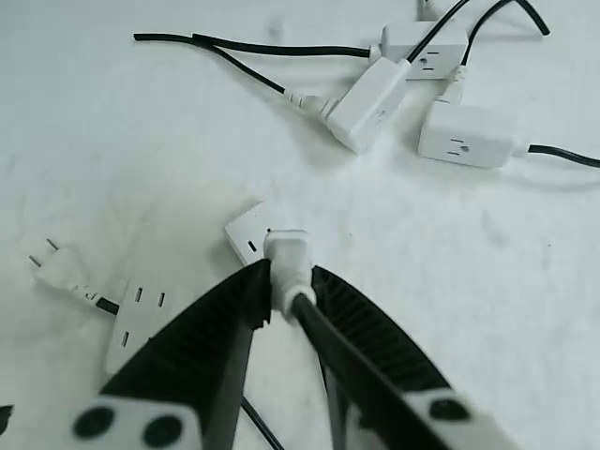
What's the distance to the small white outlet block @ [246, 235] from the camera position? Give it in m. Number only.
0.224

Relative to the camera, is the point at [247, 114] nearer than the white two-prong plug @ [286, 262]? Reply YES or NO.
NO

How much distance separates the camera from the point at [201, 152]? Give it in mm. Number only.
270

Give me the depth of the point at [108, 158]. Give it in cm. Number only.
27.5

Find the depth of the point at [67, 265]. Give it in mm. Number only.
244

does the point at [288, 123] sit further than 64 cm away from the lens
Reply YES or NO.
NO

